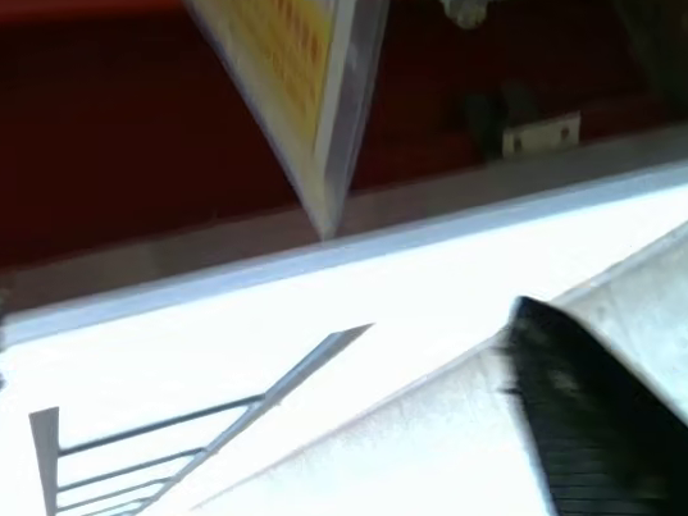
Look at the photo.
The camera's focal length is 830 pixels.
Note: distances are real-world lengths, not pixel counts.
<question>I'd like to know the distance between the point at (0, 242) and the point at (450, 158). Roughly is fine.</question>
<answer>approx. 0.21 m</answer>
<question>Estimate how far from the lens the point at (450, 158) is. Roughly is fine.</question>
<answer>approx. 0.40 m</answer>
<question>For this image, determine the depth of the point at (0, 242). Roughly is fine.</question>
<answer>approx. 0.31 m</answer>
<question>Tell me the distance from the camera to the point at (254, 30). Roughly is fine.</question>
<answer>approx. 0.23 m</answer>
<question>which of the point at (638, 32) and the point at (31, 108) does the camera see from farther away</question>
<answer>the point at (638, 32)</answer>
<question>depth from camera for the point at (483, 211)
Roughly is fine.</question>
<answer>approx. 0.39 m</answer>
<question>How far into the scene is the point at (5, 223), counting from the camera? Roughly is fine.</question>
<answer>approx. 0.31 m</answer>
